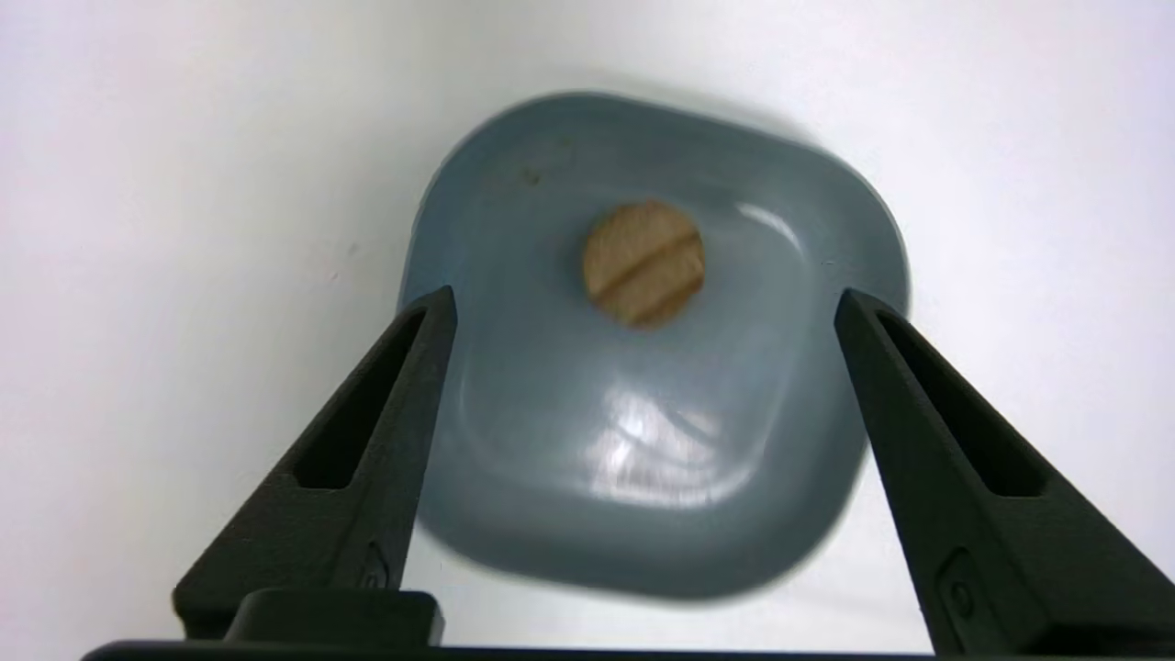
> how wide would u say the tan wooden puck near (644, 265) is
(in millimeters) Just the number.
33
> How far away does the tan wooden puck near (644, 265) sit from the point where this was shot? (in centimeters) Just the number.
16.0
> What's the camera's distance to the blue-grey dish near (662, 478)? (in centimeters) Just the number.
19.3
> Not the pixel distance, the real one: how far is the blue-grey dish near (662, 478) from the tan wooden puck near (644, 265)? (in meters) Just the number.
0.073
